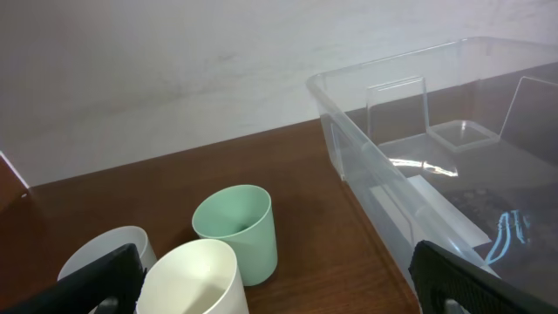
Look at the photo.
In a horizontally flipped print of this photo, which half, left or right, should you tell a friend to check for the outer cup near (193, 284)? Answer: right
Starting a slow upward pan at the bottom of the picture, which would a viewer see before the other: the green cup near (233, 215) or the outer cup near (193, 284)? Answer: the outer cup
A horizontal line sweeps down the photo from the top edge. Which of the outer cup near (193, 284) or the green cup near (233, 215) does it touch first? Answer: the green cup
